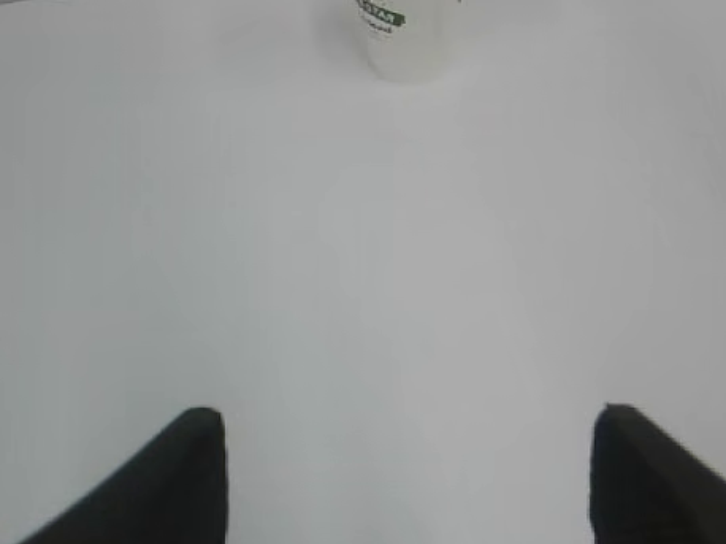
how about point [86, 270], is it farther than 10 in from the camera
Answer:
Yes
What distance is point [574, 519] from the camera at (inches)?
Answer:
13.4 in
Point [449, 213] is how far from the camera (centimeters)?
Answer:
44.9 cm
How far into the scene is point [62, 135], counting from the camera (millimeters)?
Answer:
521 mm
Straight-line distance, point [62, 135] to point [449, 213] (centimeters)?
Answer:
26.3 cm
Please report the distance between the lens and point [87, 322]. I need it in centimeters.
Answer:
42.9 cm
